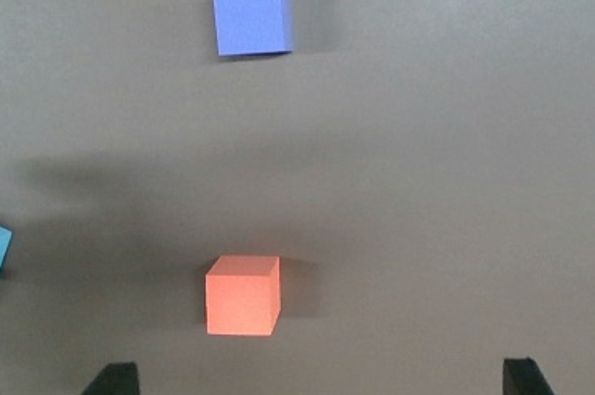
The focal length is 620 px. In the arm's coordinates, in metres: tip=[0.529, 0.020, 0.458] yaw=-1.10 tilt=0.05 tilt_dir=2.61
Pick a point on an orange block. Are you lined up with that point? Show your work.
Orange block: at (243, 293)
Spot straight below the gripper: (368, 140)
Offset right in the picture ≈ -0.118 m
Offset up in the picture ≈ -0.136 m
Picture right, in the arm's axes = (cos(yaw), sin(yaw)) = (cos(-1.10), sin(-1.10)) = (0.454, -0.891)
Picture up, in the arm's axes = (-sin(yaw), cos(yaw)) = (0.891, 0.454)
Move = offset right · picture right + offset up · picture up = -0.118 · (0.454, -0.891) + (-0.136) · (0.891, 0.454) = (-0.175, 0.043) m
Target = tip + move = (0.529, 0.020) + (-0.175, 0.043) = (0.354, 0.063) m
Distance to move = √((-0.175)² + 0.043²) = 0.180 m
Lined up (within 0.02 m)? 0.180 ≥ 0.02, so no
